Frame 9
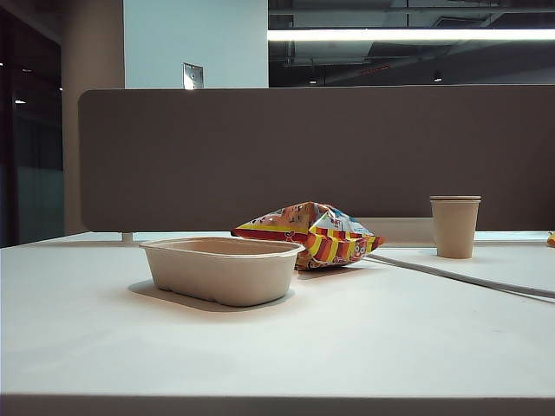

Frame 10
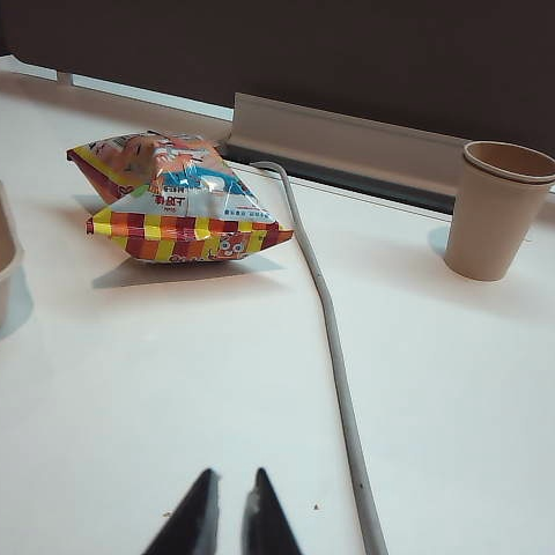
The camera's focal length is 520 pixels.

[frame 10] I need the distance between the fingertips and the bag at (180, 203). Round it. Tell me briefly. roughly 11 in
